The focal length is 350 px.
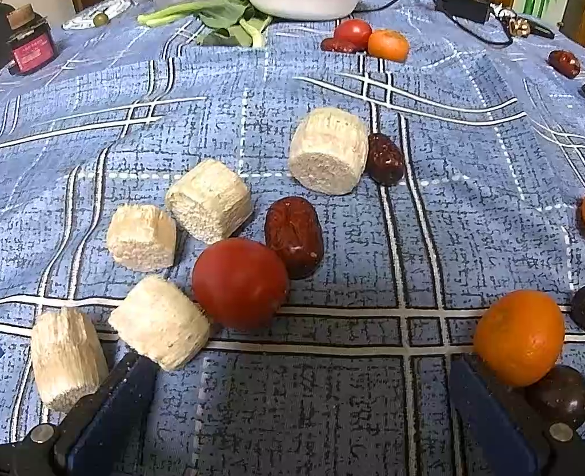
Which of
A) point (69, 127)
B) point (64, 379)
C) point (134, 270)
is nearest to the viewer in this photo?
point (64, 379)

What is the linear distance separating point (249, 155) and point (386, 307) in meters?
0.101

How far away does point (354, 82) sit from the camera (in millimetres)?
201

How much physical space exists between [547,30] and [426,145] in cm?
46.9

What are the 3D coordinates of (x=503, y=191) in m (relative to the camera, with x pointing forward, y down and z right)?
(0.144, -0.023, 0.099)

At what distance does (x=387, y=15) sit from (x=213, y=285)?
1.208 ft

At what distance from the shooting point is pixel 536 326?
84 millimetres

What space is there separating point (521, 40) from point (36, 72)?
0.610m

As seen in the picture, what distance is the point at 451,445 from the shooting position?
91mm

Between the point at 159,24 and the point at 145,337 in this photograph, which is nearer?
the point at 145,337

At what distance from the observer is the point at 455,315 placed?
0.120m

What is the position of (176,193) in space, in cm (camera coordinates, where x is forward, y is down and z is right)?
(12.5, -1.7, -4.3)

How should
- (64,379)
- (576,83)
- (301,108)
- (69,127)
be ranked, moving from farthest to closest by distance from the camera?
(576,83), (69,127), (301,108), (64,379)

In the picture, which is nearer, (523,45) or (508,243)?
(508,243)

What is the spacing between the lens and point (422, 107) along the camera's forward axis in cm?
20.5

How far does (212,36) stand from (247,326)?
9.13 inches

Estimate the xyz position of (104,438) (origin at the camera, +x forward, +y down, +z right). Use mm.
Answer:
(69, 50, -48)

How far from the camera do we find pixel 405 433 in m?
0.095

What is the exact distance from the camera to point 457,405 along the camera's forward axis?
95mm

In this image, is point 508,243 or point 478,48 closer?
point 508,243

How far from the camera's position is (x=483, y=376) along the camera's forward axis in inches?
3.32

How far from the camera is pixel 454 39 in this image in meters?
0.244

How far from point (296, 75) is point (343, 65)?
36 mm
